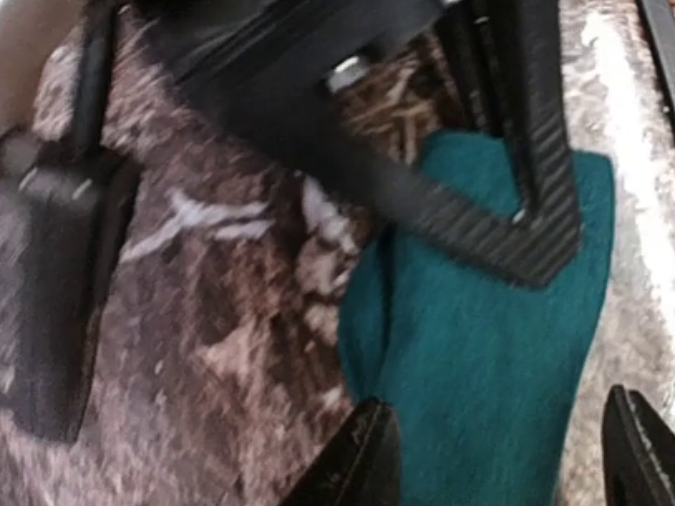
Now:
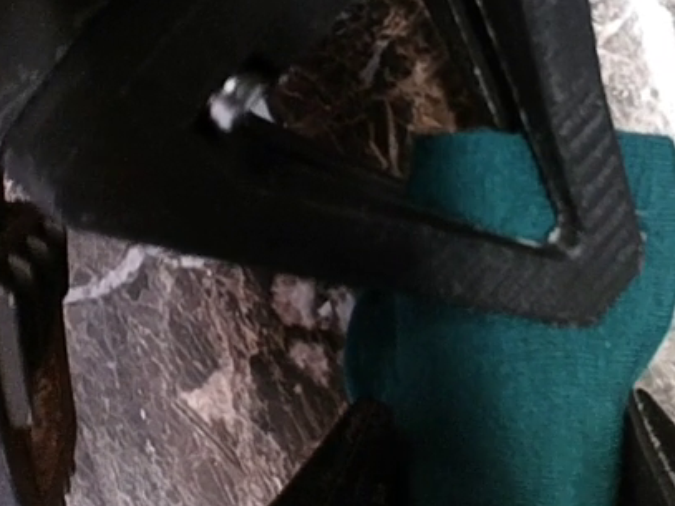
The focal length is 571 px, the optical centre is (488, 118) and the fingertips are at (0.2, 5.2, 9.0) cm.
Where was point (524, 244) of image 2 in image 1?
[497, 218]
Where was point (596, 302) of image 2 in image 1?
[545, 268]
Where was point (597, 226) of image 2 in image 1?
[551, 209]
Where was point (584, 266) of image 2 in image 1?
[539, 238]
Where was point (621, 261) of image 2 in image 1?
[566, 239]
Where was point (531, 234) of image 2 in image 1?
[502, 213]
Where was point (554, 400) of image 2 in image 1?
[513, 343]
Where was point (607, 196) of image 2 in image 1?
[560, 189]
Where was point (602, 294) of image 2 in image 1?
[551, 262]
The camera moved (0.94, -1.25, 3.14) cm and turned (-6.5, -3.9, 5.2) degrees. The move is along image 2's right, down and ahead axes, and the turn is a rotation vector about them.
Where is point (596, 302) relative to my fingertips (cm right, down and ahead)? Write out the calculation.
Match in image 1: (545, 268)
Lens distortion: small
Without the rotation = (545, 268) rotated by (6.5, 3.9, -5.2) degrees = (593, 194)
Disparity in y = 194 − 302 = -108 px
Pixels from centre = 194 − 118 = 76 px
Depth = (focal length × move down − pixels from centre × move ahead) ÷ disparity = (571 × (-1.25) − 76 × 3.14) ÷ (-108) = (-713.75 − 238.64) ÷ (-108) = -952.39 ÷ (-108) = 8.8 cm
Right of the camera ≈ 1.7 cm
Down from the camera ≈ 3.0 cm
From the fingertips = (right, down, depth) − fingertips = (1.7, 3.0, 8.8) − (0.2, 5.2, 9.0) = (1.5, -2.2, -0.2) cm
Between the fingers? no
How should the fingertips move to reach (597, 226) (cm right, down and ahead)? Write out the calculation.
Match in image 1: (551, 209)
Lens distortion: small
Without the rotation = (551, 209) rotated by (6.5, 3.9, -5.2) degrees = (595, 136)
Disparity in y = 136 − 226 = -90 px
Pixels from centre = 136 − 118 = 18 px
Depth = (focal length × move down − pixels from centre × move ahead) ÷ disparity = (571 × (-1.25) − 18 × 3.14) ÷ (-90) = (-713.75 − 56.52) ÷ (-90) = -770.27 ÷ (-90) = 8.6 cm
Right of the camera = (x − centre x) × depth ÷ focal length = (597 − 488) × 8.6 ÷ 571 = 1.6 cm
Down from the camera = (y − centre y) × depth ÷ focal length = (226 − 118) × 8.6 ÷ 571 = 1.6 cm
From the fingertips = (right, down, depth) − fingertips = (1.6, 1.6, 8.6) − (0.2, 5.2, 9.0) = (1.4, -3.6, -0.4) cm
Between the fingers? no
